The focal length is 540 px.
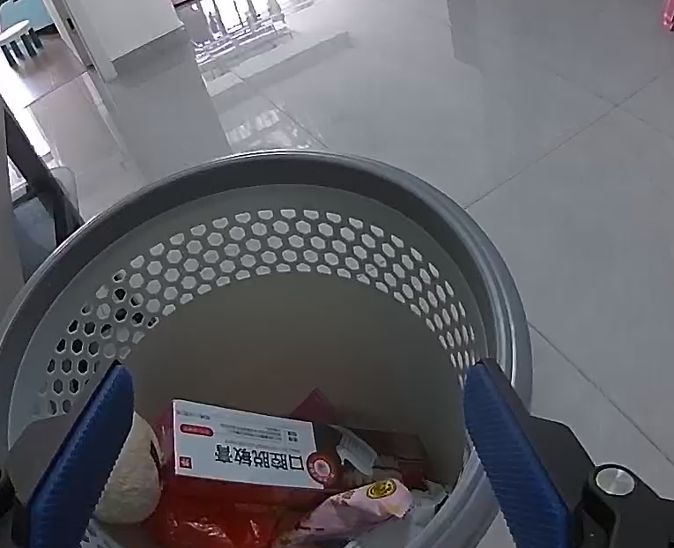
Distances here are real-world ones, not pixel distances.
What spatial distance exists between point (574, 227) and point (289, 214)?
0.999 metres

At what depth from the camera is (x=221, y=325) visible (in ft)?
1.210

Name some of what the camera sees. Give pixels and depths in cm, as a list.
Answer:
- grey bin (155, 258): 32.6 cm
- white-red box (248, 445): 32.3 cm
- pink wrapper (358, 509): 33.0 cm
- red bag (208, 527): 29.7 cm

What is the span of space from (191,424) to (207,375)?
6.8cm

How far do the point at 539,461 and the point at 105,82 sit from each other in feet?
8.207

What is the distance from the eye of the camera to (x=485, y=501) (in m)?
0.165

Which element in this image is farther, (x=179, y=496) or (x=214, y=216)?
(x=214, y=216)

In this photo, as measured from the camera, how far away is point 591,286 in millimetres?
1040

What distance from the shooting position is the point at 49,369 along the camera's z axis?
27.5 cm

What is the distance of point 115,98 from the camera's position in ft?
6.658

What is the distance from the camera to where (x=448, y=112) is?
1.500 metres

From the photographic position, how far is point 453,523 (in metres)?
0.161

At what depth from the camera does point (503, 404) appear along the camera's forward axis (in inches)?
3.84

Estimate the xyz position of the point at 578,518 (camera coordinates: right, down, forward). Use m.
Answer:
(0.037, 0.037, 0.070)

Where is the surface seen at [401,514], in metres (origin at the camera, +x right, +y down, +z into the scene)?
(0.042, 0.151, 0.315)

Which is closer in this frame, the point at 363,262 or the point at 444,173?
the point at 363,262

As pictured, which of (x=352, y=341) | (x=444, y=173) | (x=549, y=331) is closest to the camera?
(x=352, y=341)

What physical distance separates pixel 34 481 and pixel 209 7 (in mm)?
2866
